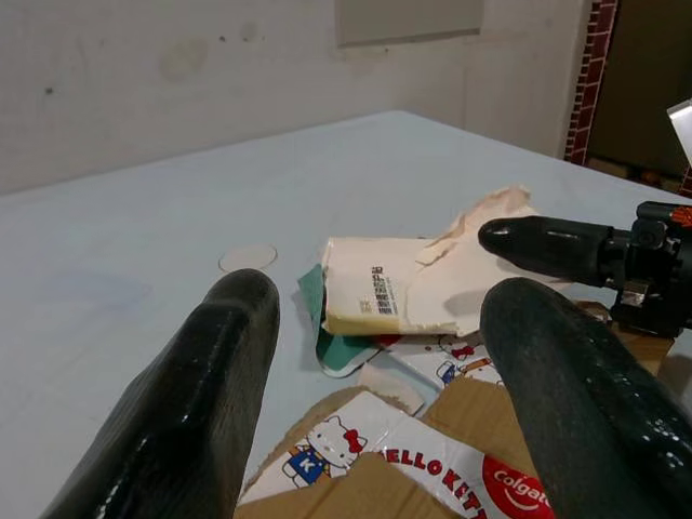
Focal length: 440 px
I'm trying to figure out how much farther back the point at column 316, row 347 is than the carton seen at column 433, row 465. Any idea?
Approximately 7.7 centimetres
Which is farther away in this picture, the point at column 112, row 313 or the point at column 599, row 108?
The point at column 599, row 108
Say the depth of the point at column 336, row 265.
Approximately 29.3 centimetres
Range to the point at column 317, row 375?
Approximately 24.4 centimetres
Depth estimate for the point at column 114, row 358, please.
Approximately 27.1 centimetres
If I'm looking through this camera, how far away is the point at column 145, row 324?
Approximately 30.0 centimetres
